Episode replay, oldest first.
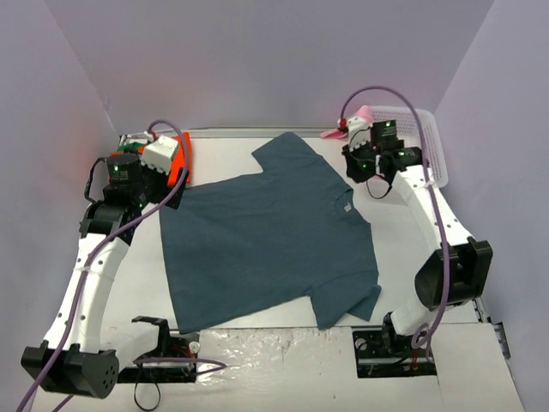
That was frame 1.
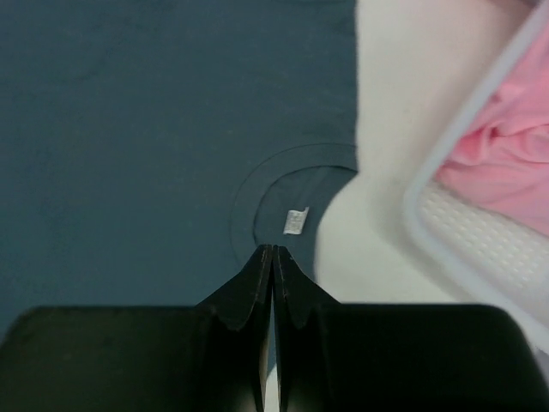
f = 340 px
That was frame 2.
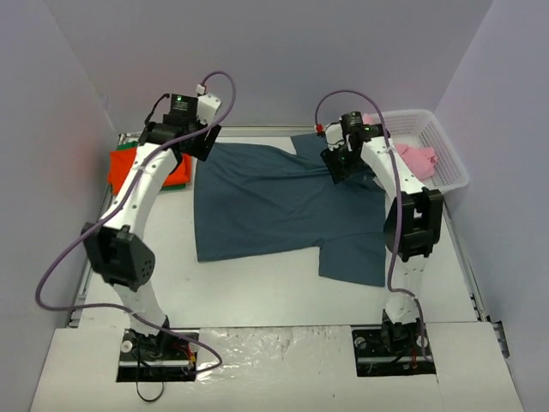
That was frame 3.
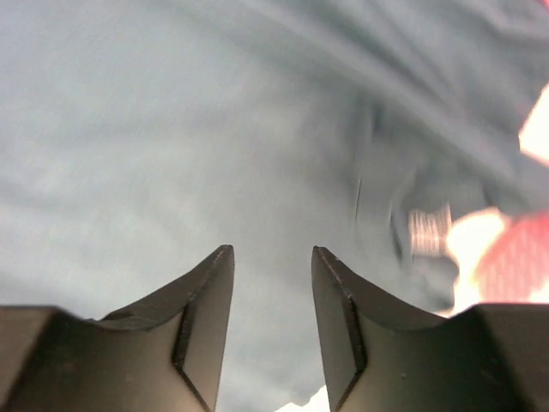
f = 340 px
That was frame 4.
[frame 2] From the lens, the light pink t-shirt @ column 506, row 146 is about 31.6 cm away.
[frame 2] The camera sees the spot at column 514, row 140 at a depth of 31.5 cm.
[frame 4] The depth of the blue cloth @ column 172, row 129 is 22.1 cm.
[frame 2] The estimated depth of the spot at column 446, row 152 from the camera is 25.7 cm.
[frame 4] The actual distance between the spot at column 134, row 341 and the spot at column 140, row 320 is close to 2.3 cm.
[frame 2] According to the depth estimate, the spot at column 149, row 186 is 34.5 cm from the camera.
